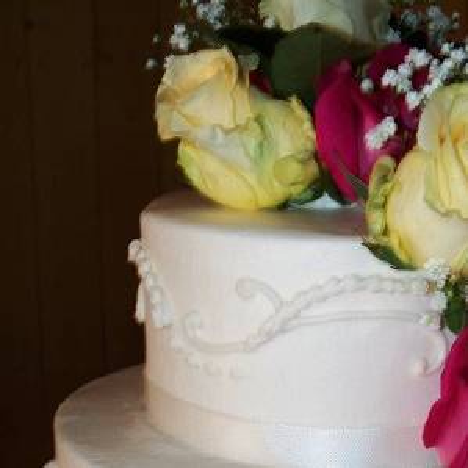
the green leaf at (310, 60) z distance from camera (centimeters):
70.3
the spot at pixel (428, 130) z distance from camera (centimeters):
62.5
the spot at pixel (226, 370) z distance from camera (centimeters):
68.7
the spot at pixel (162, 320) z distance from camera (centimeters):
71.2
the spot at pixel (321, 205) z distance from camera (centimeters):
72.5
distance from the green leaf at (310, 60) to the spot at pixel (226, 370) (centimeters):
13.5
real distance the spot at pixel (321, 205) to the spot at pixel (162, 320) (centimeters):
8.5
